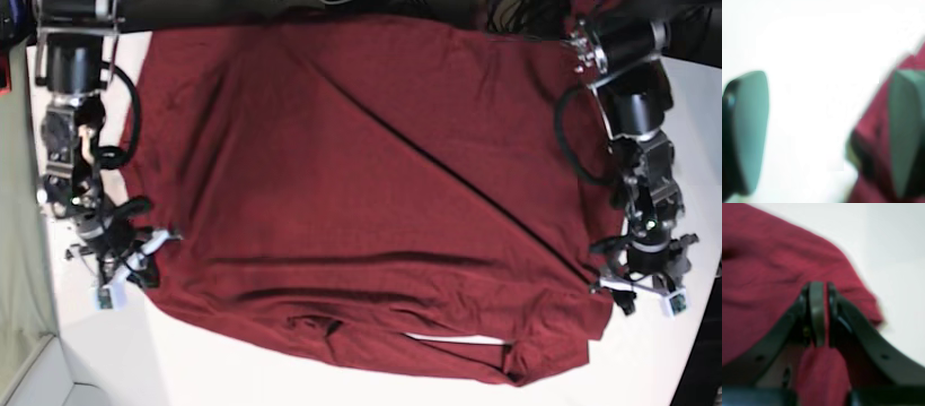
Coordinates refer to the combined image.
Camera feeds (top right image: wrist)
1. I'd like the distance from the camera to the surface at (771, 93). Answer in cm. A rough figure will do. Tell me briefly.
Seen from the camera, the surface at (771, 93) lies at a depth of 20 cm.
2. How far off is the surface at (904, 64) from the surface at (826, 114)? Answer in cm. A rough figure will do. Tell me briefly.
From the surface at (826, 114) to the surface at (904, 64) it is 7 cm.
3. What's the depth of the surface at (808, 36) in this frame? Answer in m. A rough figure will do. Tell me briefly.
The distance from the camera to the surface at (808, 36) is 0.22 m.
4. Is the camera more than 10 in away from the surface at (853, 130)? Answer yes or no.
No.
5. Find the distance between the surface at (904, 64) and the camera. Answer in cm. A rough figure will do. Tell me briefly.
The z-distance from the camera to the surface at (904, 64) is 21 cm.
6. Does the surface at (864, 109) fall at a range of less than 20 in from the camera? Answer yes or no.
Yes.
